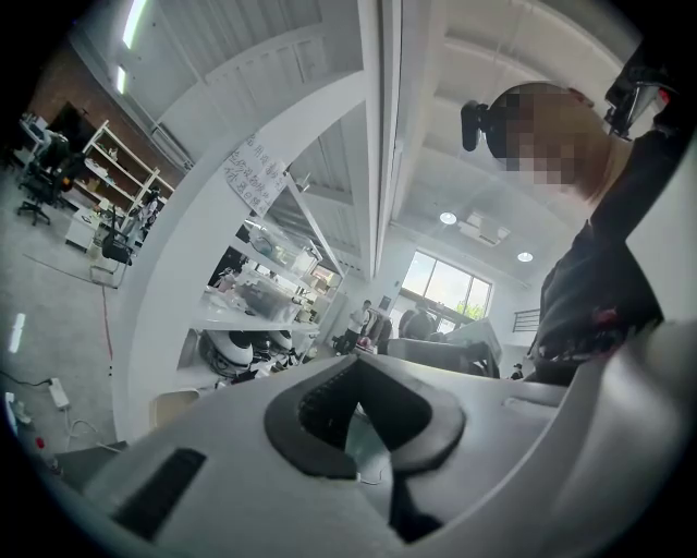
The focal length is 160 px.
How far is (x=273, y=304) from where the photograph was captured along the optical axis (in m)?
1.299

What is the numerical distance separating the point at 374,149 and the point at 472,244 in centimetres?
526.0

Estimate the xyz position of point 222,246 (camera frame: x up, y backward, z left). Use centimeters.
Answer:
(11.7, -51.5, 48.3)

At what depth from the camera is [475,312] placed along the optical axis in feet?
16.808

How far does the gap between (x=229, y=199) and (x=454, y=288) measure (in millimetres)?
6493

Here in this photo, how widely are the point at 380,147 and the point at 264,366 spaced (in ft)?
8.391

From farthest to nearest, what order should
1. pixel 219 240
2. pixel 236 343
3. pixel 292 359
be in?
pixel 292 359, pixel 236 343, pixel 219 240

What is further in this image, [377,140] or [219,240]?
[377,140]

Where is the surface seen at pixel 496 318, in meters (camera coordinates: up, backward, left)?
(-1.497, -4.824, -5.270)

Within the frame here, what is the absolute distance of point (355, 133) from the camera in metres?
1.188

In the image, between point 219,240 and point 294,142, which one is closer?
point 219,240

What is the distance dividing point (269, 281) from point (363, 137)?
1.562 meters

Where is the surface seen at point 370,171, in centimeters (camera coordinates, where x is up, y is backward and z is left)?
(118.8, -164.0, -20.4)

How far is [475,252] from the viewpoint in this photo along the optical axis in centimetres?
489.7

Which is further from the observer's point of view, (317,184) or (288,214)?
(317,184)

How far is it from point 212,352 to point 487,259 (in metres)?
6.991

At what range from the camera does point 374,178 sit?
6.015ft

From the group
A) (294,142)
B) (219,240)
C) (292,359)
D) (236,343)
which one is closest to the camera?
(219,240)

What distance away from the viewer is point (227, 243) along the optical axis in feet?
1.730

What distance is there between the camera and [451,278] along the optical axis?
5509 millimetres

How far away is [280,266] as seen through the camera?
106.5 cm

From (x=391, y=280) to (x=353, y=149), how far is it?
4631 millimetres

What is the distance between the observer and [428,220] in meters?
5.251
